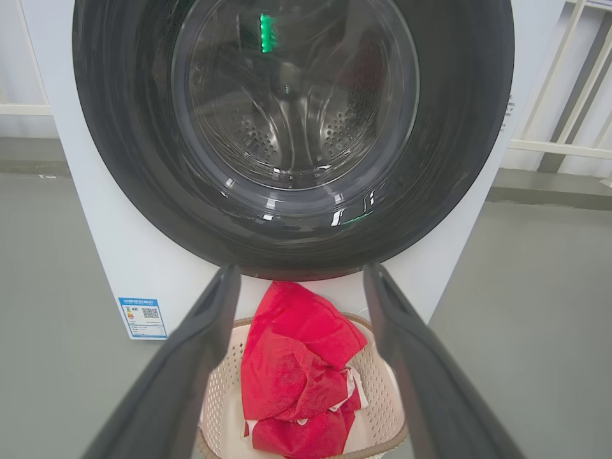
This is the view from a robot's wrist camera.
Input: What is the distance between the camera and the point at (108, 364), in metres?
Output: 0.560 metres
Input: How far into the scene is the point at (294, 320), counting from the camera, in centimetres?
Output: 48.4 centimetres
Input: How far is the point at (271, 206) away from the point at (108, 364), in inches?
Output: 17.1 inches
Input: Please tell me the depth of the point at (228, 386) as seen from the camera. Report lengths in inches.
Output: 19.1 inches
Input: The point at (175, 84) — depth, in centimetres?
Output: 35.9 centimetres
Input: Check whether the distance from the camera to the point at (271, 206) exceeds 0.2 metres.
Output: yes
